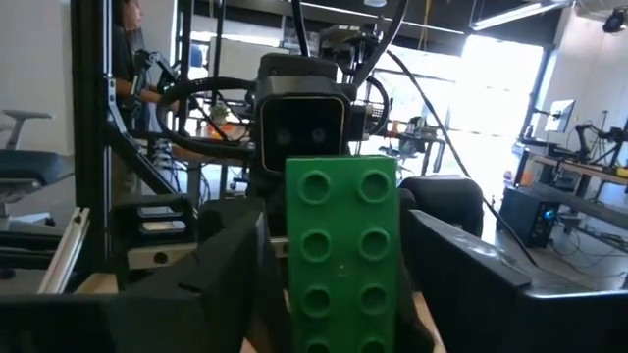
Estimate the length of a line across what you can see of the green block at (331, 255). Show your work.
Actual span ≈ 3.1 cm
Edges: (289, 257), (398, 253)
Span in pixels = √((398 - 289)² + (257 - 253)²) = 109 px
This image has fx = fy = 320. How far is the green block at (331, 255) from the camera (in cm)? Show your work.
Depth = focal length · actual span / span in pixels = 320 · 3.1 / 109 = 9.1 cm
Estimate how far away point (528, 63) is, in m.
4.419
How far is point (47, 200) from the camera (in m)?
2.374
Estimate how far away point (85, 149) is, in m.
0.437
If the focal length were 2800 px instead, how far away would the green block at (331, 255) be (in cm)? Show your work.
Depth = focal length · actual span / span in pixels = 2800 · 3.1 / 109 = 79.6 cm
